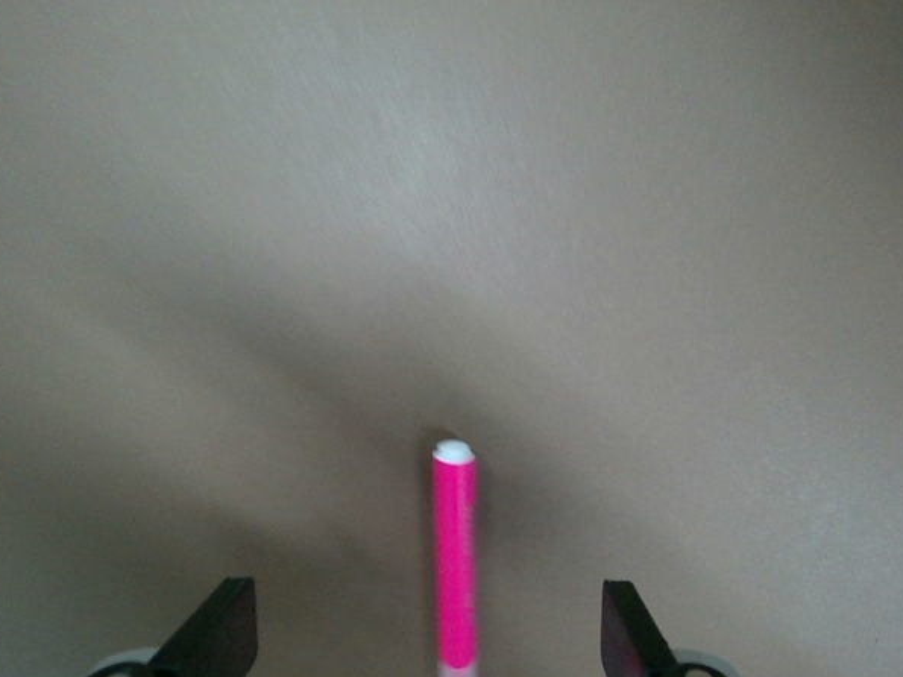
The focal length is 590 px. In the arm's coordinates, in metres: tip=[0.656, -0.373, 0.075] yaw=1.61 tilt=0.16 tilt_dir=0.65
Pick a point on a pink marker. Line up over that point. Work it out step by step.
Pink marker: pixel (454, 462)
Going straight down, the gripper lands at: (425, 486)
Offset right in the picture ≈ 0.011 m
Offset up in the picture ≈ 0.018 m
Picture right, in the arm's axes = (cos(yaw), sin(yaw)) = (cos(1.61), sin(1.61)) = (-0.039, 0.999)
Picture up, in the arm's axes = (-sin(yaw), cos(yaw)) = (-0.999, -0.039)
Move = offset right * picture right + offset up * picture up = 0.011 * (-0.039, 0.999) + 0.018 * (-0.999, -0.039) = (-0.018, 0.010) m
Goal = tip + move = (0.656, -0.373) + (-0.018, 0.010) = (0.638, -0.363) m
Length of the move = sqrt((-0.018)^2 + 0.010^2) = 0.021 m
Lined up before moving (within 0.02 m)? 0.021 >= 0.02, so no
